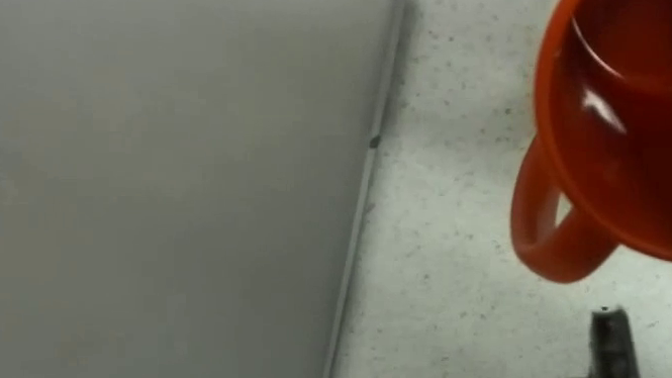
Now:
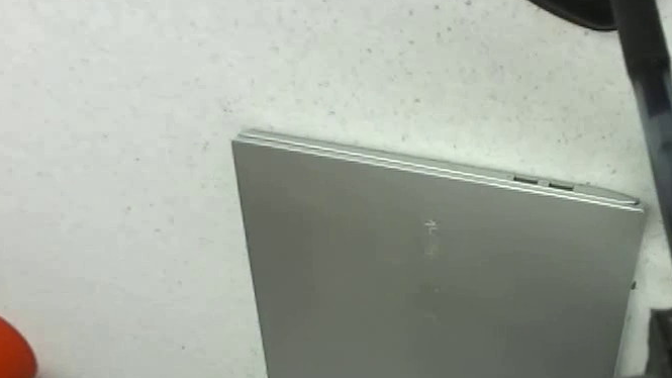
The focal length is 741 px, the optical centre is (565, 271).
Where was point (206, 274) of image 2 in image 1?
out of view
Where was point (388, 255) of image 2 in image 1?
out of view
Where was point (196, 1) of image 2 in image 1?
out of view
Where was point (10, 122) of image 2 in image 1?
out of view
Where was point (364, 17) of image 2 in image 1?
out of view
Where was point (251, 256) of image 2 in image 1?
out of view
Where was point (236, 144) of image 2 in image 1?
out of view
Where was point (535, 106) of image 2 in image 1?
out of view
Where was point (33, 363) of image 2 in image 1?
out of view
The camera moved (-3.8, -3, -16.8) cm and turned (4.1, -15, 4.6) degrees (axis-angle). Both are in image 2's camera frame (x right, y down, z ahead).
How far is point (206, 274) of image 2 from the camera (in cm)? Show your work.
Match in image 1: out of view, so can't triangulate
Depth by eye ≈ 49.4 cm
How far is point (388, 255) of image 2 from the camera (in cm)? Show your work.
Match in image 1: out of view, so can't triangulate
Depth by eye ≈ 43.7 cm
